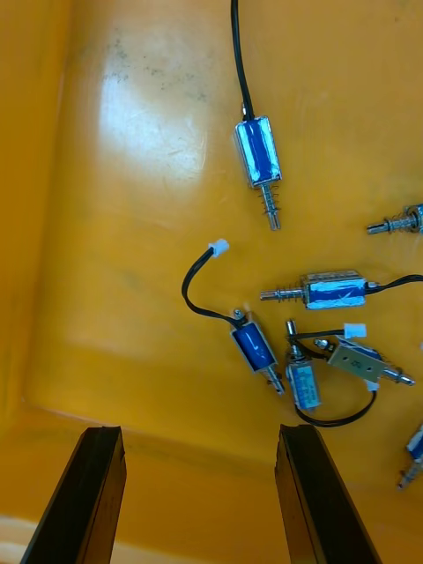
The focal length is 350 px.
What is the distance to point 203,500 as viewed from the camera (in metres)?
0.190

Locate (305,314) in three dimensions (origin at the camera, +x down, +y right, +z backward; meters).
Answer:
(0.023, 0.057, -0.195)

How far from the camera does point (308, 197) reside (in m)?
0.178

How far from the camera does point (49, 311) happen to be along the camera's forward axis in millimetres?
201

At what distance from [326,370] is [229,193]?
0.387 feet

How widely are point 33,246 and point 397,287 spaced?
199mm

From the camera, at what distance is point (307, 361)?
0.188m

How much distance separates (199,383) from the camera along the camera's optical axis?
0.688 feet

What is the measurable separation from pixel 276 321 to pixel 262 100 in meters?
0.116

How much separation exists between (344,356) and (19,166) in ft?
0.620

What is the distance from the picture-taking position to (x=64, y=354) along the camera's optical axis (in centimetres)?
20.8

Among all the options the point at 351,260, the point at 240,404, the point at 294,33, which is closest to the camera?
the point at 294,33

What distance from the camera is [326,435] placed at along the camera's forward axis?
0.707 feet

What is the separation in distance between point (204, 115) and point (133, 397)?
6.55 inches

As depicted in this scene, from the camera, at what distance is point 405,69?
0.161 meters

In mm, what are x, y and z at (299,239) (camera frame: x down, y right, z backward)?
(-18, 51, -184)

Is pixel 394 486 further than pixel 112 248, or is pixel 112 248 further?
pixel 394 486

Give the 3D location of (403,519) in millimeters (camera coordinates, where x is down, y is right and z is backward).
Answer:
(152, 123, -211)

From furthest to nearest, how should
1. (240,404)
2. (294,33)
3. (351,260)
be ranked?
(240,404), (351,260), (294,33)

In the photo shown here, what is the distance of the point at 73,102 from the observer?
17.2 cm

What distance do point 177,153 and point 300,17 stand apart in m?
0.083

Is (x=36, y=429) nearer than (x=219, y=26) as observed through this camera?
No
